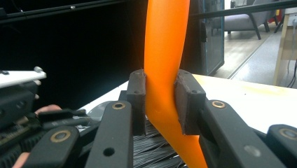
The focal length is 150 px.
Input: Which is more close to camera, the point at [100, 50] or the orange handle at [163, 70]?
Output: orange handle at [163, 70]
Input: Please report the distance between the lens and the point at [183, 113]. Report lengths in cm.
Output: 8.5
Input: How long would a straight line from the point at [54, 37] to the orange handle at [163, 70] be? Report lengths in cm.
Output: 107.0
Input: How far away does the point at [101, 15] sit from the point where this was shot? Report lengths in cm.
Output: 111.6
